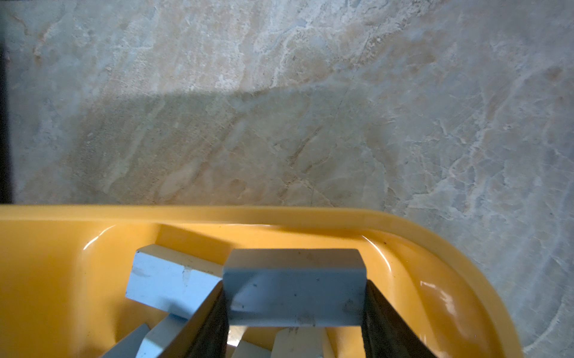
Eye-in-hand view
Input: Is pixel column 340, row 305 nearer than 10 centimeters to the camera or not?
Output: yes
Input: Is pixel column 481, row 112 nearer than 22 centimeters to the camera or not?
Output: yes
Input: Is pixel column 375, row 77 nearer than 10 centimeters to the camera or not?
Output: no
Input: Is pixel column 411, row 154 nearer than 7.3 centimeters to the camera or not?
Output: no
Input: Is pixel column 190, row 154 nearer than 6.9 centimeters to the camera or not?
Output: no
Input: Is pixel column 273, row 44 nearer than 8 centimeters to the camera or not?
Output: no
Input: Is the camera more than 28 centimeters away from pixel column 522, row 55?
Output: no
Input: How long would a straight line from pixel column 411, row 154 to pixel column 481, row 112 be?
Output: about 5.0 centimeters
